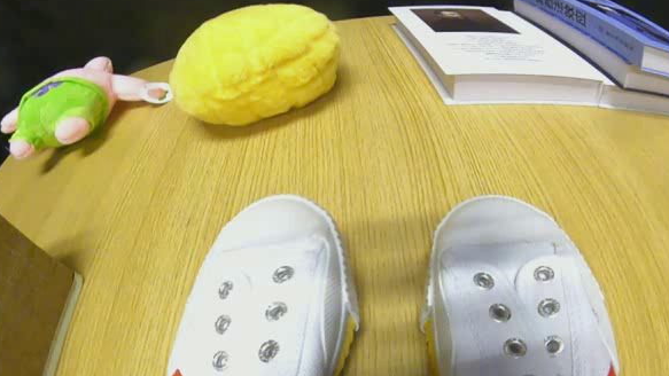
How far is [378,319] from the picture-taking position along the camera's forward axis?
0.189 m

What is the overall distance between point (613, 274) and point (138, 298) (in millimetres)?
319

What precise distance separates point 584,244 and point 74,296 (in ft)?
1.206

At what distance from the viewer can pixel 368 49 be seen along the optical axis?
42.2 centimetres

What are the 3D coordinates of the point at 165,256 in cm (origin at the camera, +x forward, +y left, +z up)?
(25.6, 12.5, -5.4)

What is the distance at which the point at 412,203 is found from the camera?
24.6 centimetres

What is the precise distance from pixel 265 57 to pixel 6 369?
0.316 m

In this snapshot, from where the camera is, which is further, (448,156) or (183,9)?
(183,9)

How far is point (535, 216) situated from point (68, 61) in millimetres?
926

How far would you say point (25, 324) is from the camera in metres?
0.173

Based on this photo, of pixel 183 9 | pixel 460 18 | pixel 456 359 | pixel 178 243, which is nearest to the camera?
pixel 456 359

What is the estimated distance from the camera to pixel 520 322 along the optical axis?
0.416ft

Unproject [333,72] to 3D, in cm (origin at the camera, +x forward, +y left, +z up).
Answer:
(32.8, -0.2, 12.1)

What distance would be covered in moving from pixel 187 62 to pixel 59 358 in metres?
0.295

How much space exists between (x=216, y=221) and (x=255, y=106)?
0.379ft

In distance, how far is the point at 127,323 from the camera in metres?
0.215

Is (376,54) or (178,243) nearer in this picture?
(178,243)

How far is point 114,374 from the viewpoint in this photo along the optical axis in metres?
0.186

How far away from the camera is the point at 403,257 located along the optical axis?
0.711ft

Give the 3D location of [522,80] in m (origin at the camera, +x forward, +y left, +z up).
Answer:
(0.292, -0.165, 0.118)

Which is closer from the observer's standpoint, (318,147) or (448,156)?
(448,156)

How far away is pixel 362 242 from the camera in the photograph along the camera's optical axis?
0.757 feet

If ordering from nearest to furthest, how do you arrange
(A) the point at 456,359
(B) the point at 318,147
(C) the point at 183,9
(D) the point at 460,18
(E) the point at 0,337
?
(A) the point at 456,359 < (E) the point at 0,337 < (B) the point at 318,147 < (D) the point at 460,18 < (C) the point at 183,9
